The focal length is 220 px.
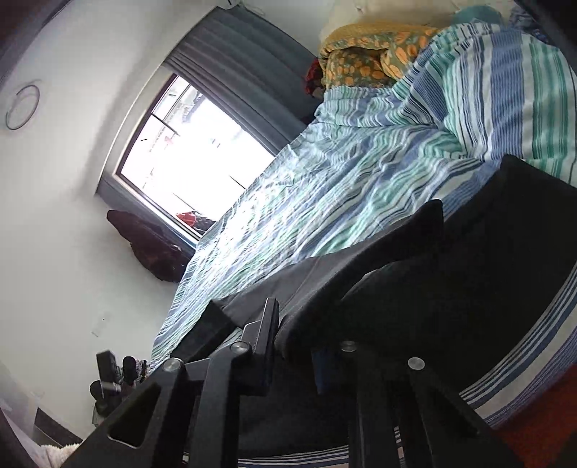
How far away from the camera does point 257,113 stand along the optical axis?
1972 millimetres

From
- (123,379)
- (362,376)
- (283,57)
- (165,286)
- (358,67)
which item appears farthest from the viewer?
(165,286)

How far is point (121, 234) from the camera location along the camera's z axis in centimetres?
221.5

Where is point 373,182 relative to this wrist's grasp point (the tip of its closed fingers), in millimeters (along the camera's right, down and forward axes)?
(153, -158, 257)

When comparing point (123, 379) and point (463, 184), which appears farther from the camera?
point (123, 379)

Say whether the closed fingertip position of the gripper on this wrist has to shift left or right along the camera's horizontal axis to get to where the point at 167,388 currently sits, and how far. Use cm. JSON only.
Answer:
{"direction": "left", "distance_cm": 4.0}

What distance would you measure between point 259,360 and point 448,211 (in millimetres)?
230

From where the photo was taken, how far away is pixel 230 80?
5.794 ft

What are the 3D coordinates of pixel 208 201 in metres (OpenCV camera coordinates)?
(-1.218, -0.671, 3.045)

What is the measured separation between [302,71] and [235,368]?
266.1 cm

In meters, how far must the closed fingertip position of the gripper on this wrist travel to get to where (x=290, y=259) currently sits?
0.337

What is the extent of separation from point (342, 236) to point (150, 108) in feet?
10.409

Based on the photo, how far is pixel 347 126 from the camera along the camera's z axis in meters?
0.708

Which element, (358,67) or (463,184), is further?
(358,67)

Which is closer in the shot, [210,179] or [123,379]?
[123,379]

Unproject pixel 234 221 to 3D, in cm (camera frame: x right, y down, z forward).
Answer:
(-34.7, -15.4, 132.1)

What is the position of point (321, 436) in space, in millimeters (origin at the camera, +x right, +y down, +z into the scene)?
(20, 125, 105)

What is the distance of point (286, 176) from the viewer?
1.044 meters

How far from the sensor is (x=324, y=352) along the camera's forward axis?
0.246 ft

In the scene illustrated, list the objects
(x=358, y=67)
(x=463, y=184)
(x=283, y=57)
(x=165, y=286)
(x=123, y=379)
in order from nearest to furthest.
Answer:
(x=463, y=184) → (x=358, y=67) → (x=123, y=379) → (x=283, y=57) → (x=165, y=286)

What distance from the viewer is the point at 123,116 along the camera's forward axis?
186.8 centimetres

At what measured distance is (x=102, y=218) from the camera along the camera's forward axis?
2.201 metres

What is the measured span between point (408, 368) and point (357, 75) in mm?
906

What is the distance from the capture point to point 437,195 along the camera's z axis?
0.699ft

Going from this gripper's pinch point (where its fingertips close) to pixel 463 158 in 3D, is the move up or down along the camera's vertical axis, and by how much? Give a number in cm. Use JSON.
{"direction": "up", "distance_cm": 16.0}

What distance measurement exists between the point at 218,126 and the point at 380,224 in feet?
8.949

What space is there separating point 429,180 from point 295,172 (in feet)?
2.489
